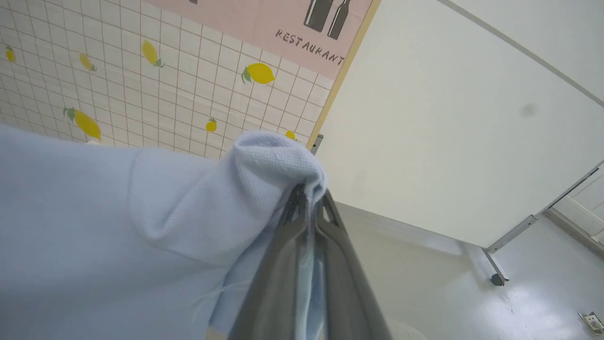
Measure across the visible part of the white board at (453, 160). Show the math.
Actual size ~ 81.2 cm
Edges: (422, 227), (509, 45)
Size in pixels = sqrt((509 - 422)**2 + (227 - 45)**2) = 202 px
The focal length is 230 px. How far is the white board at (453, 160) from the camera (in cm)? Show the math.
Depth = focal length * actual size / size in pixels = 230 * 81.2 / 202 = 92.5 cm
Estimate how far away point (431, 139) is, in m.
0.884
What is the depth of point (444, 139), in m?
0.882
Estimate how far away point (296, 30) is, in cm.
54.9
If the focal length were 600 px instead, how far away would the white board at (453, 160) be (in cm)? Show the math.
Depth = focal length * actual size / size in pixels = 600 * 81.2 / 202 = 241.2 cm
